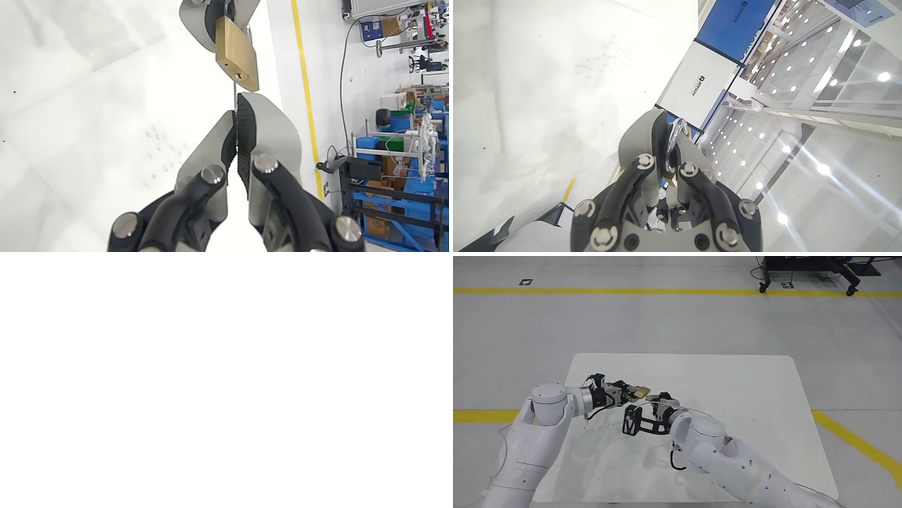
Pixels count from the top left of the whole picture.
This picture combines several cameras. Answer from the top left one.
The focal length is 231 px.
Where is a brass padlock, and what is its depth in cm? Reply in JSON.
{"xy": [236, 50], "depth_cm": 14.4}
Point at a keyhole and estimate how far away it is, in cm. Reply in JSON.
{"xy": [238, 76], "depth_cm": 15.2}
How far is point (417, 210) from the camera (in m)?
2.14
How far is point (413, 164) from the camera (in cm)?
261.7
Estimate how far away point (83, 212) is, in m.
0.23
